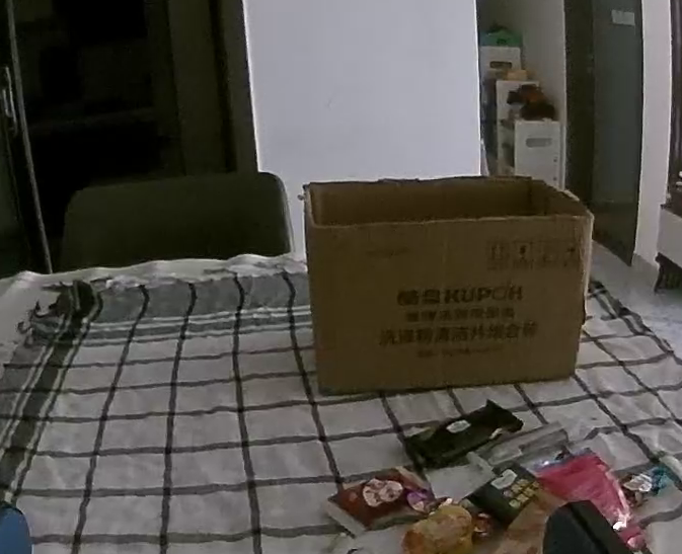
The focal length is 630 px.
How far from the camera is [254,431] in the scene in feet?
1.555

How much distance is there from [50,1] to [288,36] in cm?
73.5

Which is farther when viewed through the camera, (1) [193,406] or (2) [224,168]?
(2) [224,168]

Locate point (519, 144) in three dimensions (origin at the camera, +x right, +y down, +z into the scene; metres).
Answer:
(1.085, -0.812, 3.625)

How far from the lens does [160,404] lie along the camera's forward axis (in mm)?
516

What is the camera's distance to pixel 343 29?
1503mm

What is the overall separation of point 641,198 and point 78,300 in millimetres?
2690

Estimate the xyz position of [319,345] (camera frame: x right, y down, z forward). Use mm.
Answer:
(-17, 56, 502)

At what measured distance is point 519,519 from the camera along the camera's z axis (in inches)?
12.81

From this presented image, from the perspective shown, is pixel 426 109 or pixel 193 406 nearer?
pixel 193 406

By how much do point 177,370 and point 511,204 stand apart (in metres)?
0.367

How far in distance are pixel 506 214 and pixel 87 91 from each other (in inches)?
58.05

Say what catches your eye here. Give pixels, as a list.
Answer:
- pink bag [584, 486]

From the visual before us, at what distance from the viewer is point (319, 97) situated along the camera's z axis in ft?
5.108

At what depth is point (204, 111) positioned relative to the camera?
5.511 feet

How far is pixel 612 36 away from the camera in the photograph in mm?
2928

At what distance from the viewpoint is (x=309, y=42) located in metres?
1.506

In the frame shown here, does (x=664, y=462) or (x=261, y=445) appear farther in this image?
(x=261, y=445)
